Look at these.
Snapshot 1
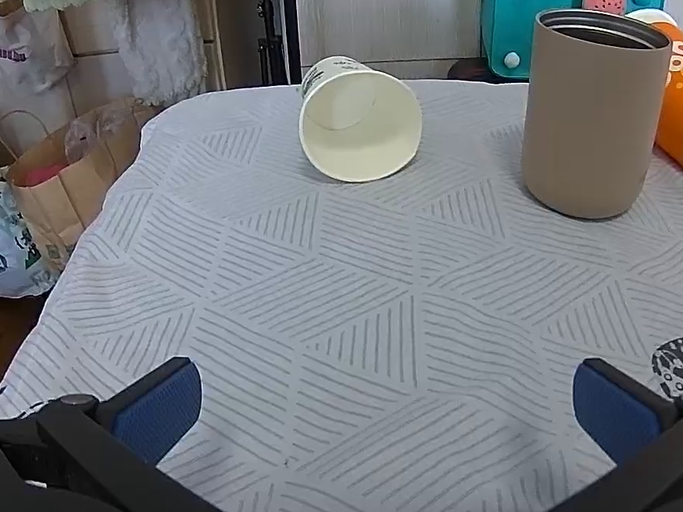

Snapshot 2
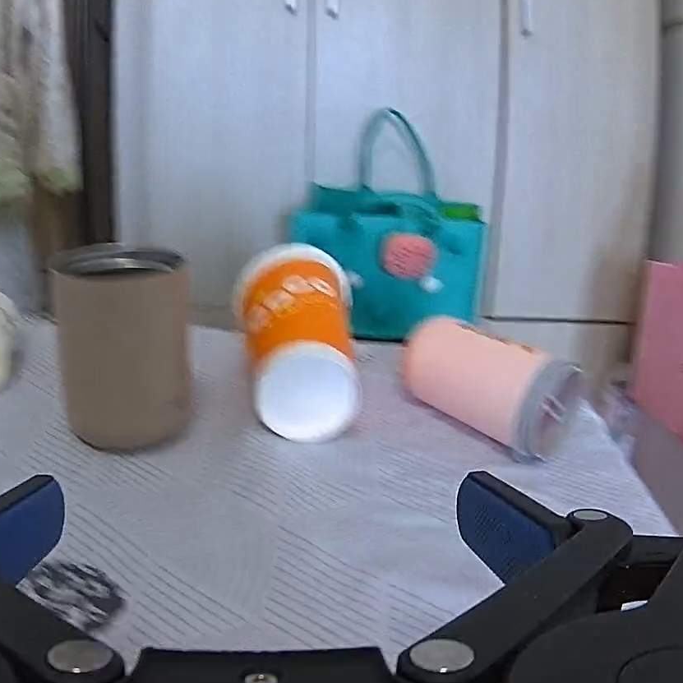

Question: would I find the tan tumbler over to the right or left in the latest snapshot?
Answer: left

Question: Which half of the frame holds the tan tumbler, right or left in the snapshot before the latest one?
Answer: right

